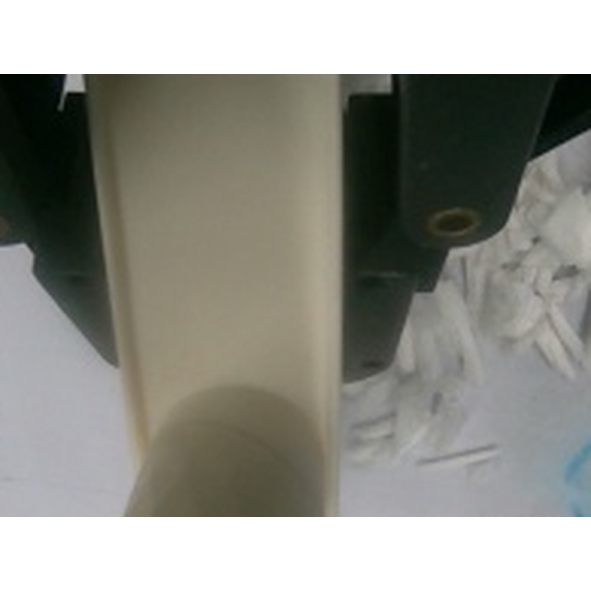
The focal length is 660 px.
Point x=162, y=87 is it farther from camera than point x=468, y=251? No.
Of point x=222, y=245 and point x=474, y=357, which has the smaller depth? Point x=222, y=245.
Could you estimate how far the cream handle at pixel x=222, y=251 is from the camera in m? Approximately 0.079 meters.
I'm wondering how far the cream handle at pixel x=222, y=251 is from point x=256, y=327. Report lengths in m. Approximately 0.011 meters.
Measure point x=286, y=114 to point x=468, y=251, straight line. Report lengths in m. Approximately 0.102 meters.
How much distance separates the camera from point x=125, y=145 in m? Approximately 0.074 meters.
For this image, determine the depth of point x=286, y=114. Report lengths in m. Approximately 0.072 meters.
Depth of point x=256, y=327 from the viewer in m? Approximately 0.084 meters.
